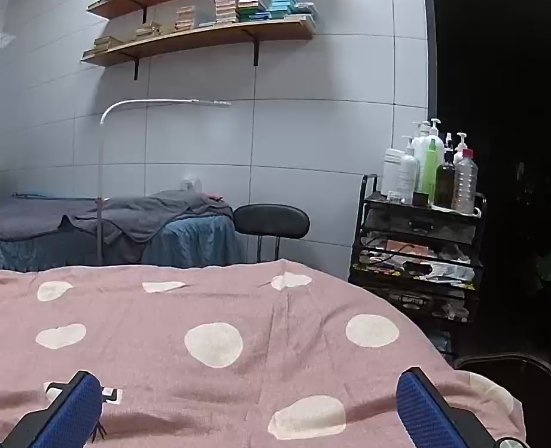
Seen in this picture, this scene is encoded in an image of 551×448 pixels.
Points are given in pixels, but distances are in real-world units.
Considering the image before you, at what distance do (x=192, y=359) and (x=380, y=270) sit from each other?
23.33 inches

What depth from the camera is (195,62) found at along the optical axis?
5.371ft

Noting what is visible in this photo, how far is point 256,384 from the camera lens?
0.364 meters

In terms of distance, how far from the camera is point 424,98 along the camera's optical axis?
1327mm

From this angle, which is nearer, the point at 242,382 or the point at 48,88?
the point at 242,382

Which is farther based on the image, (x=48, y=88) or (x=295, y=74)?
(x=48, y=88)

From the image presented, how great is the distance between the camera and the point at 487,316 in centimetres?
243.7

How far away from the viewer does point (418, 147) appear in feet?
3.539

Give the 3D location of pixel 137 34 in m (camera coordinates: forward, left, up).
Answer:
(1.520, 0.636, 0.934)

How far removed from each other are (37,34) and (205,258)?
227.0 centimetres

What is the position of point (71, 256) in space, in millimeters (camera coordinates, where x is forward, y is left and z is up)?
(1064, 662, -93)

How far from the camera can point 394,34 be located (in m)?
1.324

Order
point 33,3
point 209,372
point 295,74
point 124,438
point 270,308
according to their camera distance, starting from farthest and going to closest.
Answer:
point 33,3
point 295,74
point 270,308
point 209,372
point 124,438

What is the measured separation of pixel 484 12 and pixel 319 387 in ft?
5.991

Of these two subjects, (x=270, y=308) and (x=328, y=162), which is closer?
(x=270, y=308)

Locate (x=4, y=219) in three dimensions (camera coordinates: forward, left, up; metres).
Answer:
(1.306, 1.188, 0.059)

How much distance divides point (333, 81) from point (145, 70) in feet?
3.218

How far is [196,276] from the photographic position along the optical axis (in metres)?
0.591

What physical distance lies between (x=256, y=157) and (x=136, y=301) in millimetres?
1185

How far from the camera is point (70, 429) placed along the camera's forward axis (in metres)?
0.077

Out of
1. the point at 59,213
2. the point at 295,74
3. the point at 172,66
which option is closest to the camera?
the point at 59,213

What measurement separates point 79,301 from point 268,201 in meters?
1.160

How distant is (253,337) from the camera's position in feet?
1.399
